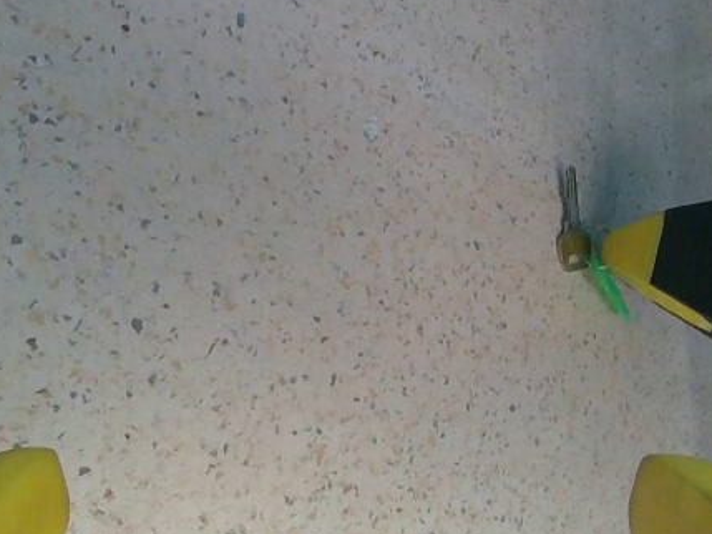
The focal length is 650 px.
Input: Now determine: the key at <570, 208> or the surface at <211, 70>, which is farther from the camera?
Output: The key at <570, 208>
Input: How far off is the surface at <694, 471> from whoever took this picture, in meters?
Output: About 0.083 meters
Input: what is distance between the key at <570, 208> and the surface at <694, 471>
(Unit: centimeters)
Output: About 26.8 centimeters
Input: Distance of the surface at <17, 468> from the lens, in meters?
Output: About 0.082 meters
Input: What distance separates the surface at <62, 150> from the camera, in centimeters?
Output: About 16.9 centimeters
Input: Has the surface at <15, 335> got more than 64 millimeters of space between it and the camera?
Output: Yes
